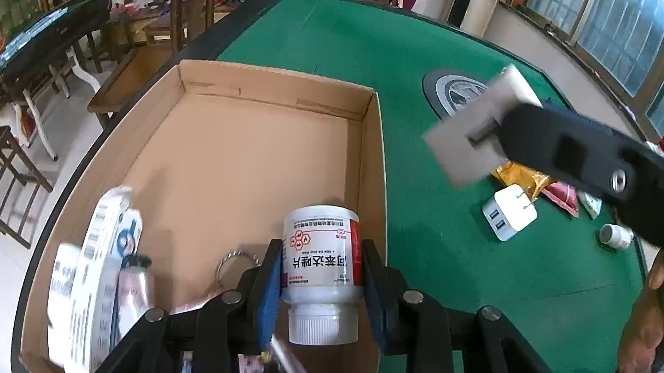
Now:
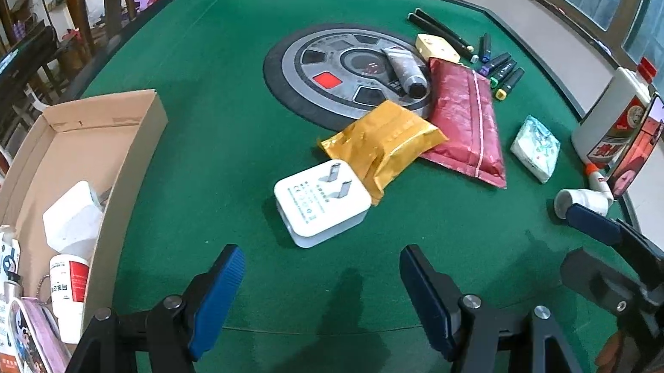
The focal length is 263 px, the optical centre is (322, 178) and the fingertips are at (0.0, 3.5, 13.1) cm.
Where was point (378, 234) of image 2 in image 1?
[531, 237]
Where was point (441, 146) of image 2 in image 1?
[549, 185]
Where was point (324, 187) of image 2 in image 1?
[519, 201]
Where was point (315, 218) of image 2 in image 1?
[514, 221]
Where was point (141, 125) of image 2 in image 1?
[376, 120]
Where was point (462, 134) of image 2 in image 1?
[558, 179]
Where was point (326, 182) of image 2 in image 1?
[517, 198]
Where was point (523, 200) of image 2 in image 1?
[583, 228]
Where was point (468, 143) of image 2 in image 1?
[562, 185]
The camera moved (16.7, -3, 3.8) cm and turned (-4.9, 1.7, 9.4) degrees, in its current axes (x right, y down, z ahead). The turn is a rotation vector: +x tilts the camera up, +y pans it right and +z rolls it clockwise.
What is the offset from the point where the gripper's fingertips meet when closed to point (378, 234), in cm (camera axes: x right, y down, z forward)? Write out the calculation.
Match in image 1: (531, 237)
Lens distortion: too large to triangulate
Estimated depth: about 16.8 cm
Right of the camera: about 3.7 cm
Down from the camera: about 3.7 cm
From the fingertips = (right, down, depth) - fingertips = (3.7, 3.7, 16.8) - (0.0, 3.5, 13.1) = (3.7, 0.2, 3.7) cm
Would the fingertips close on that exact spot? no
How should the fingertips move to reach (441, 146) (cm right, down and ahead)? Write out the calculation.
Match in image 1: (549, 185)
Lens distortion: too large to triangulate
Estimated depth: about 19.6 cm
Right of the camera: about 9.6 cm
Down from the camera: about -2.6 cm
From the fingertips = (right, down, depth) - fingertips = (9.6, -2.6, 19.6) - (0.0, 3.5, 13.1) = (9.6, -6.1, 6.5) cm
Would the fingertips close on that exact spot? no
